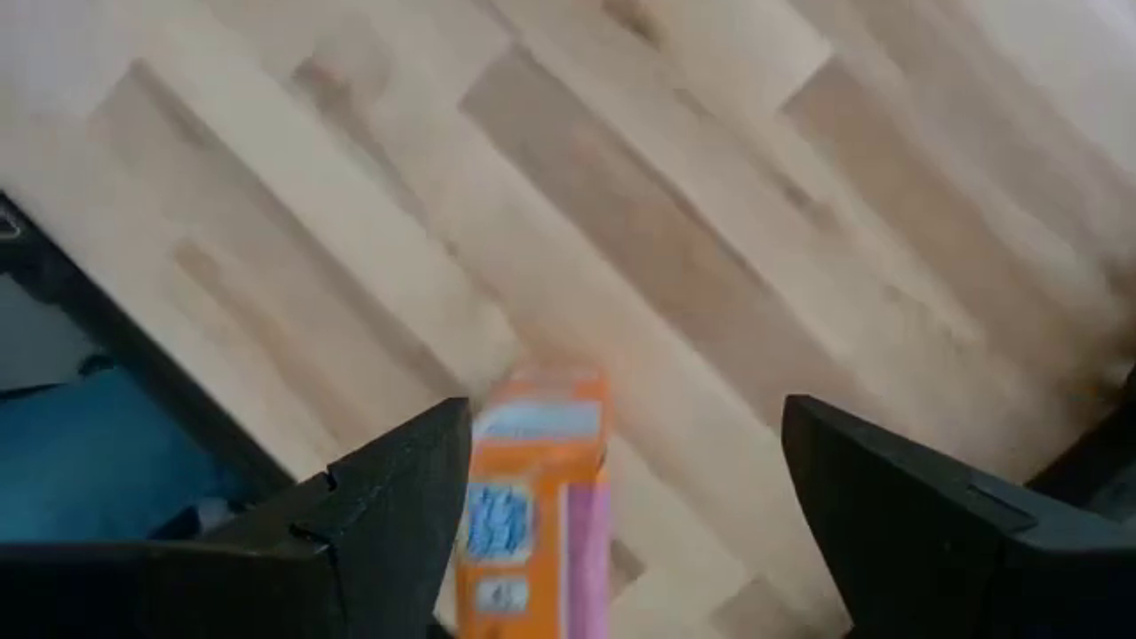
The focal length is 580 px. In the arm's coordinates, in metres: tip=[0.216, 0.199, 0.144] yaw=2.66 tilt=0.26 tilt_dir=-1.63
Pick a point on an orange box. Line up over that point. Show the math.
Orange box: pixel (535, 538)
Spot straight below the gripper: (638, 318)
Offset right in the picture ≈ -0.025 m
Offset up in the picture ≈ -0.042 m
Picture right, in the arm's axes = (cos(yaw), sin(yaw)) = (cos(2.66), sin(2.66)) = (-0.886, 0.463)
Picture up, in the arm's axes = (-sin(yaw), cos(yaw)) = (-0.463, -0.886)
Move = offset right · picture right + offset up · picture up = -0.025 · (-0.886, 0.463) + (-0.042) · (-0.463, -0.886) = (0.042, 0.026) m
Target = tip + move = (0.216, 0.199) + (0.042, 0.026) = (0.258, 0.225) m
Distance to move = √(0.042² + 0.026²) = 0.049 m
Already lined up (within 0.02 m)? 0.049 ≥ 0.02, so no
